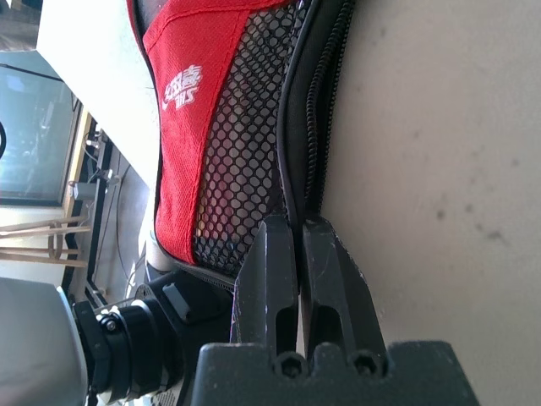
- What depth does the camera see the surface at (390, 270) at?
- Estimated at 10.8 cm.
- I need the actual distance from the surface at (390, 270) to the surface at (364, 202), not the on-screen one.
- Straight line: 2.4 cm.
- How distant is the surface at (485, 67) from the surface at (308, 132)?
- roughly 5.3 cm
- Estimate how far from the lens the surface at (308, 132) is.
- It's about 11.3 cm away.
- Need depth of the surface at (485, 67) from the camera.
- It's 9.1 cm away.
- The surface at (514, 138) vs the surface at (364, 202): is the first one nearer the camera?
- yes
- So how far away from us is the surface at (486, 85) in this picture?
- The surface at (486, 85) sits about 9.1 cm away.
